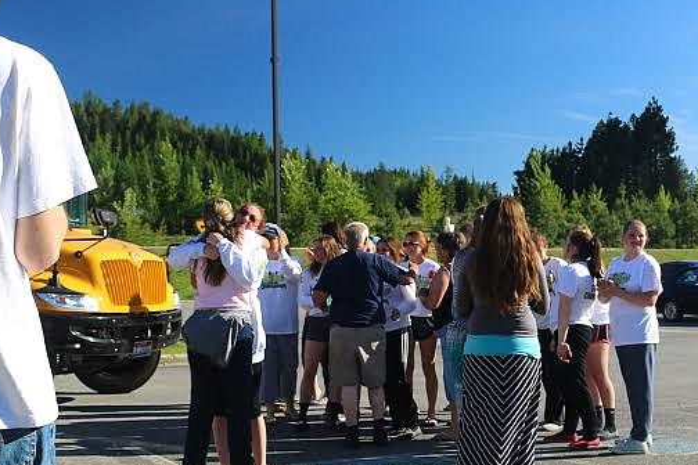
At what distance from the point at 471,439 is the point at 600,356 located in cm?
318

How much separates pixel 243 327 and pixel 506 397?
180 cm

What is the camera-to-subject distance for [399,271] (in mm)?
10034

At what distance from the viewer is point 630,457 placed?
8.34 metres

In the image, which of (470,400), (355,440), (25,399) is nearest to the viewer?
(25,399)

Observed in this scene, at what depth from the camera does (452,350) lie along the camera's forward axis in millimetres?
9217

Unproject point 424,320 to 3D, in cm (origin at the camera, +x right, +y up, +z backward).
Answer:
(81, -94, -1103)

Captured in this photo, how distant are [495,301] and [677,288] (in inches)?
790

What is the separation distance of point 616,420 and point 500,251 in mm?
4460

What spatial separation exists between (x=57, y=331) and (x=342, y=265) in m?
3.43

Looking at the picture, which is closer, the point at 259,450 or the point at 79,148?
the point at 79,148

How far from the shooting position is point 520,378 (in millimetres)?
6648

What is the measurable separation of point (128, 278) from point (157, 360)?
131 cm

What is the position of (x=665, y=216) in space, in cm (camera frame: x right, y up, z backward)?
(2090, 104, -6719)

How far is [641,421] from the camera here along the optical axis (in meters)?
8.41

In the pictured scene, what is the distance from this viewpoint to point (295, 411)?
37.7 feet

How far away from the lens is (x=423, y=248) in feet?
39.4

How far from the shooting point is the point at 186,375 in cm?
1437

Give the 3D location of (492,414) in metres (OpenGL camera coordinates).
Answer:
(0.92, -1.16, -6.58)

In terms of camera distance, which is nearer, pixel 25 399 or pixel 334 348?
pixel 25 399

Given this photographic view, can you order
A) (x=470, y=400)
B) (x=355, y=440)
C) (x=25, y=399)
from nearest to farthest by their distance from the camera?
(x=25, y=399) < (x=470, y=400) < (x=355, y=440)

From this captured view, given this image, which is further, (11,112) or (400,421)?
(400,421)

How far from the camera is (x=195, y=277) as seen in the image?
23.3 ft
